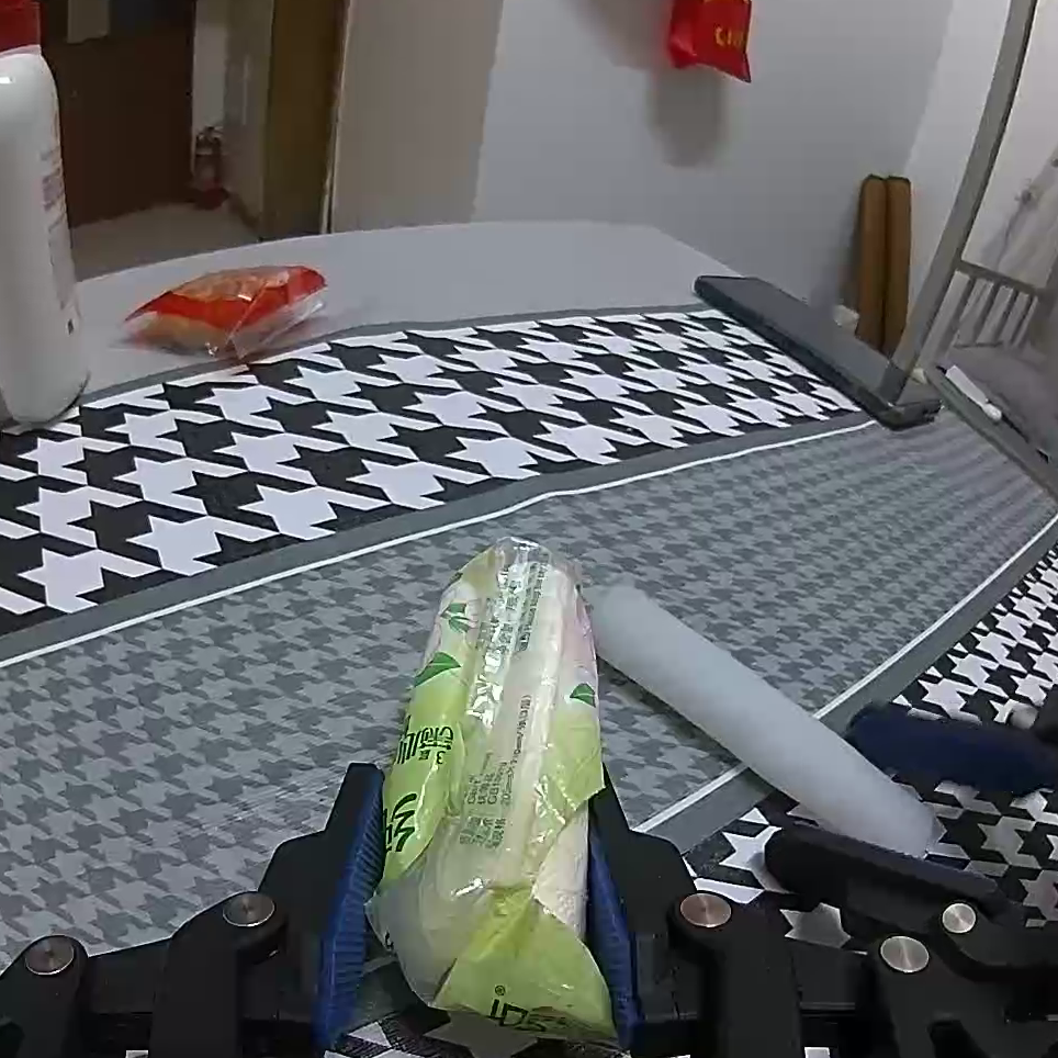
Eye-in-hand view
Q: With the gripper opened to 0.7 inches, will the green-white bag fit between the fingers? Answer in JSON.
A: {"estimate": false}
